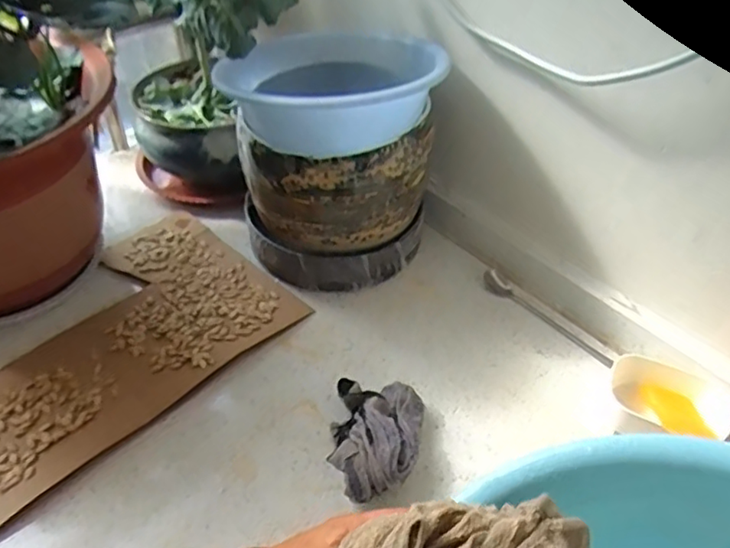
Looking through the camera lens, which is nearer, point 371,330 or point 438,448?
point 438,448

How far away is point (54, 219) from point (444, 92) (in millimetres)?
425

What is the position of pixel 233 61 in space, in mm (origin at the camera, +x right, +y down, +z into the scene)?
(-134, -217, 623)

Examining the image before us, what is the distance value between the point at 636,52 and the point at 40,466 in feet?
2.01

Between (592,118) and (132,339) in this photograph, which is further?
(132,339)

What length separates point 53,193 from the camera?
0.58 meters

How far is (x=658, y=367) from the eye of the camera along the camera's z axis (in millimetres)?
592

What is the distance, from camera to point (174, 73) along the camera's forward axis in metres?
0.83

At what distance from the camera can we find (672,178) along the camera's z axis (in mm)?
538

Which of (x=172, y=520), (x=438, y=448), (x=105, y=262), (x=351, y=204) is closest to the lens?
(x=172, y=520)

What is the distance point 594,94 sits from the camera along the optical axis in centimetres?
54.9

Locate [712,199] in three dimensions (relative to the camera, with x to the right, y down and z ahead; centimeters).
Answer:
(29.7, -6.4, 52.2)

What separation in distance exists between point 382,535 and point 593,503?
5.79 inches

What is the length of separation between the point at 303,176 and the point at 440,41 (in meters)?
0.22

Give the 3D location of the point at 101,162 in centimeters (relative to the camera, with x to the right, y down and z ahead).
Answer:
(-37.2, -15.7, 86.2)

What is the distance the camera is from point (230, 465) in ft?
1.78

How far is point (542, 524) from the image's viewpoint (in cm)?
33.4

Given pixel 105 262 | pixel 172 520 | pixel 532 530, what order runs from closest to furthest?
pixel 532 530
pixel 172 520
pixel 105 262

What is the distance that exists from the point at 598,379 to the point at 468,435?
0.15 metres

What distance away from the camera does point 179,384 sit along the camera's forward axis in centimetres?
59.0

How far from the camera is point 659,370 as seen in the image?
1.942 feet

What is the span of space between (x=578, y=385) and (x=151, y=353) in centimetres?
42.9
